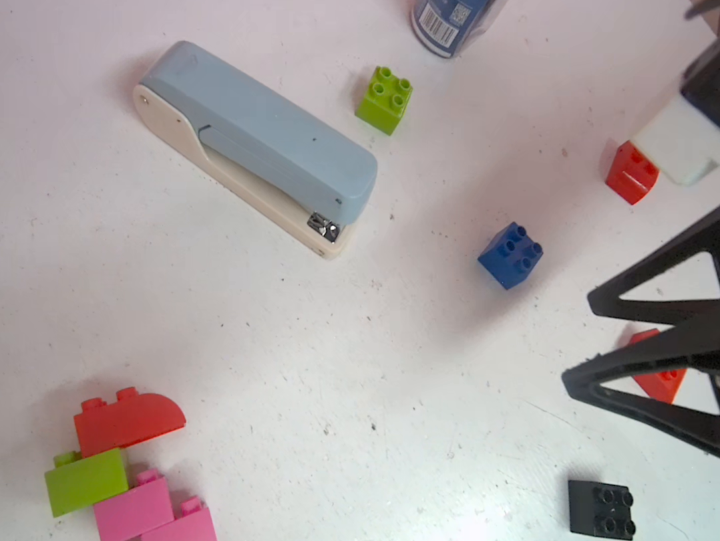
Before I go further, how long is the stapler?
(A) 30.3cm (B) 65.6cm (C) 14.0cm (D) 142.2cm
(C) 14.0cm
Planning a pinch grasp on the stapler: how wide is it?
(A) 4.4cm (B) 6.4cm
(B) 6.4cm
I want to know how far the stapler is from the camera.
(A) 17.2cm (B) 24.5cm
(B) 24.5cm
